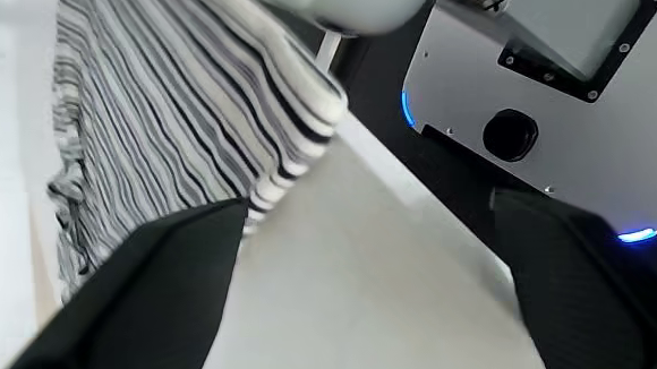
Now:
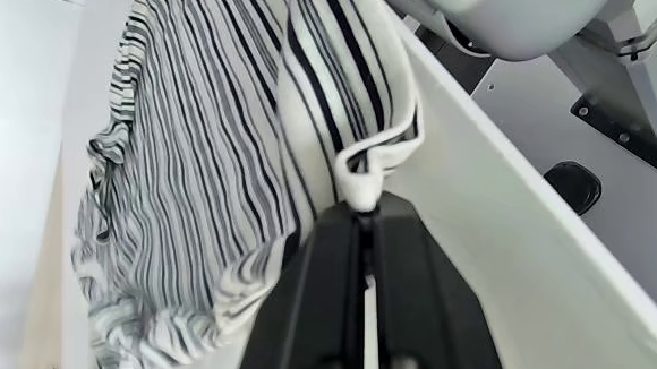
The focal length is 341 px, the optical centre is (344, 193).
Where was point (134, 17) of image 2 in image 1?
[61, 62]
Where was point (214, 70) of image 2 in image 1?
[134, 94]
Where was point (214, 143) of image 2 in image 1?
[148, 156]
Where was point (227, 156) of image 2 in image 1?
[159, 165]
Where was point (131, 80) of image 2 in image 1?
[73, 121]
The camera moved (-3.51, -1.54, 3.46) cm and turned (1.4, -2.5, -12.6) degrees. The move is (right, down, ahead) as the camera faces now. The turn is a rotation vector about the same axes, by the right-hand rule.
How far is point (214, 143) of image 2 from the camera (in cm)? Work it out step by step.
Match in image 1: (148, 156)
Lens distortion: small
With the camera's turn undone = (148, 156) rotated by (-1.4, 2.5, 12.6) degrees = (179, 126)
Disparity in x = 179 - 214 = -35 px
Pixels from centre = 179 - 344 = -165 px
Depth = (focal length * move right - pixels from centre * move ahead) / disparity = (341 * (-3.51) - (-165) * 3.46) / (-35) = (-1196.91 - (-570.9)) / (-35) = -626.01 / (-35) = 17.9 cm
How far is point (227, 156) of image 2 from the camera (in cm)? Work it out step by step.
Match in image 1: (159, 165)
Lens distortion: small
With the camera's turn undone = (159, 165) rotated by (-1.4, 2.5, 12.6) degrees = (188, 137)
Disparity in x = 188 - 227 = -39 px
Pixels from centre = 188 - 344 = -156 px
Depth = (focal length * move right - pixels from centre * move ahead) / disparity = (341 * (-3.51) - (-156) * 3.46) / (-39) = (-1196.91 - (-539.76)) / (-39) = -657.15 / (-39) = 16.8 cm
